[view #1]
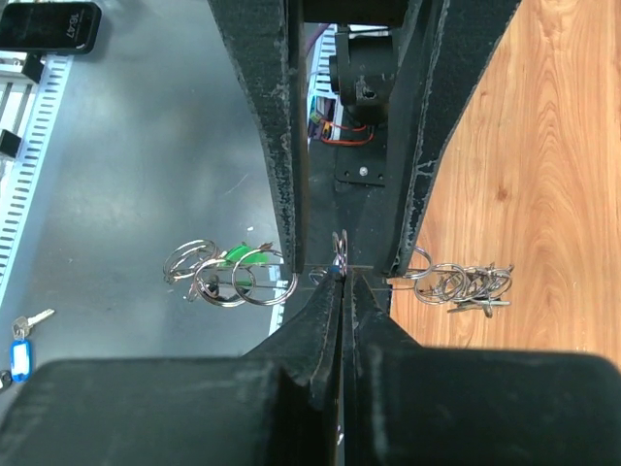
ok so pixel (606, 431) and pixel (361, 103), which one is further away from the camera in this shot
pixel (361, 103)

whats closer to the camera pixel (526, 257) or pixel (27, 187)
pixel (526, 257)

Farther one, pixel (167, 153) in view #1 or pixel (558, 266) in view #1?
pixel (167, 153) in view #1

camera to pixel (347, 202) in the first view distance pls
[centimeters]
49.1

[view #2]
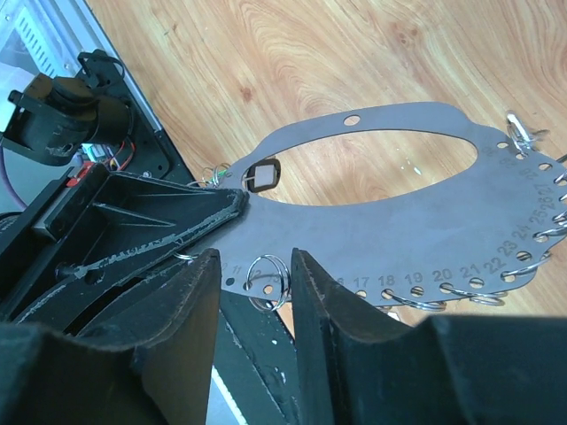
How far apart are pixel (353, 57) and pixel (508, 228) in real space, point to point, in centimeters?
26.8

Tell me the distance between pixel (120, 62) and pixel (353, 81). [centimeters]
30.5

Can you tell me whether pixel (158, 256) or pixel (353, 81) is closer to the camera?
pixel (158, 256)

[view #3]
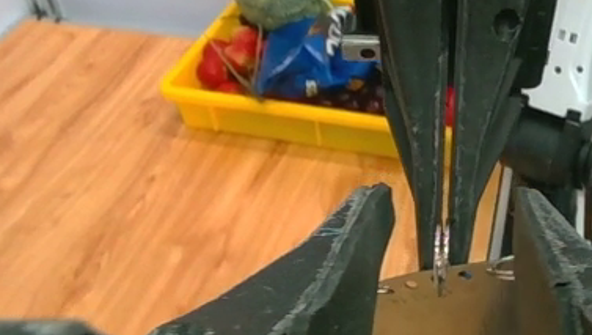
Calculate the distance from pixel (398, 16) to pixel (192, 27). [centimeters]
89.2

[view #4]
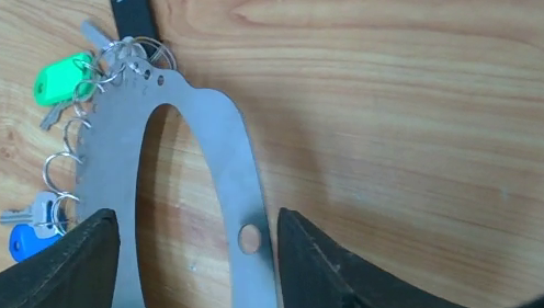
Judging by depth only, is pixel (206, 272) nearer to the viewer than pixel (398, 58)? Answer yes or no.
no

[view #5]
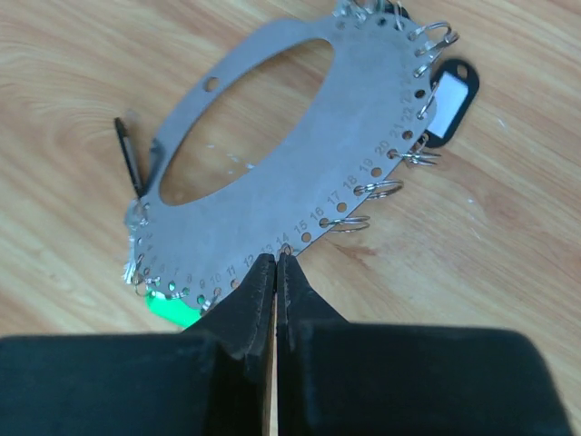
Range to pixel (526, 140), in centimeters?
19.3

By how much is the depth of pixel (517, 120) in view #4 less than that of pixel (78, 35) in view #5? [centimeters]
7.7

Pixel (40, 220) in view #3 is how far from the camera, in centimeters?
75.6

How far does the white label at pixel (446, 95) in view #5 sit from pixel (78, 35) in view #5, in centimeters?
20.8

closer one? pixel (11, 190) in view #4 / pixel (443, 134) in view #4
pixel (443, 134) in view #4

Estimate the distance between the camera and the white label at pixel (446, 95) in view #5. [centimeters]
18.8

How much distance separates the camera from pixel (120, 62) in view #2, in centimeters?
47.6

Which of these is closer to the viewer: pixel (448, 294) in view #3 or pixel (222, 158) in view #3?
pixel (448, 294) in view #3

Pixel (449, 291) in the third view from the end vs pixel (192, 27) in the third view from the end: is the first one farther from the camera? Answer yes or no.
no

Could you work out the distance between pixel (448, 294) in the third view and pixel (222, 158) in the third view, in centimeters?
60.7

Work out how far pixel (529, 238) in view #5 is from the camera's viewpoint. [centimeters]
19.9

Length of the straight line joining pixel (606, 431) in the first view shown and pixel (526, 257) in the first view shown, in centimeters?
47.4

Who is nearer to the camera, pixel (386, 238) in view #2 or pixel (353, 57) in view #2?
pixel (386, 238) in view #2

